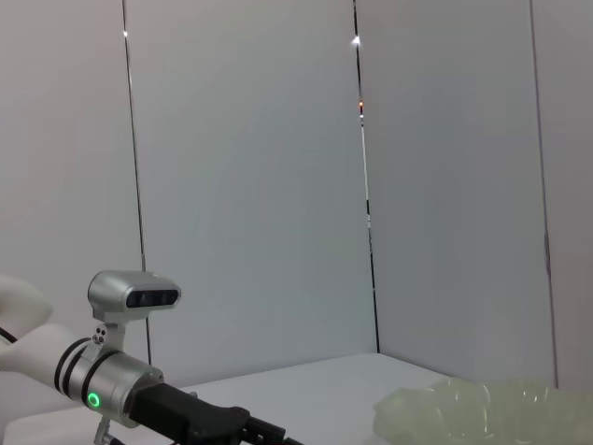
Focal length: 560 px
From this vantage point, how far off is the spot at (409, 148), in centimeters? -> About 88.8 cm from the camera.
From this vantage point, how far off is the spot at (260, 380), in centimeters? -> About 88.5 cm from the camera.
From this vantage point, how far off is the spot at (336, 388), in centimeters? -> About 81.7 cm from the camera.
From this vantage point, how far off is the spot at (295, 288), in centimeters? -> About 96.7 cm from the camera.
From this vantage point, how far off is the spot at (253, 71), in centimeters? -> About 94.0 cm from the camera.
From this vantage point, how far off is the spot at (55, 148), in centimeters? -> About 83.1 cm from the camera.
